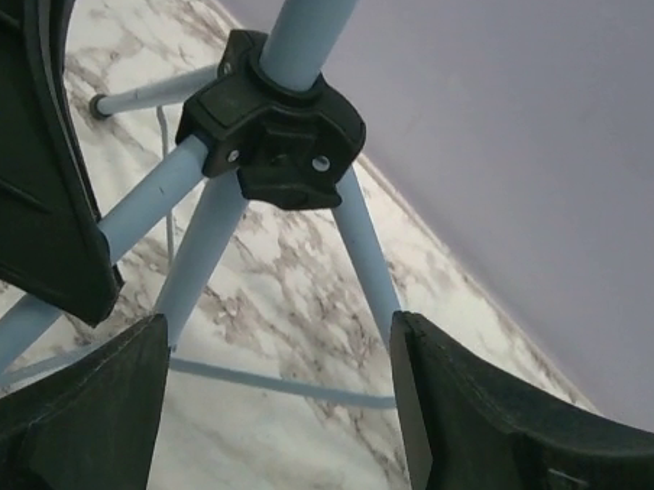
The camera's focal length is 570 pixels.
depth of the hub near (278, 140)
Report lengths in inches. 6.9
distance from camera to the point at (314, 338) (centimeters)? 43.1
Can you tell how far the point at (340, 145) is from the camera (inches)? 7.3
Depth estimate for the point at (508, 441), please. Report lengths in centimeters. 6.9
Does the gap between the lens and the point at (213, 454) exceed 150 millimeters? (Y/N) Y
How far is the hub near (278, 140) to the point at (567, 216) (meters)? 0.385
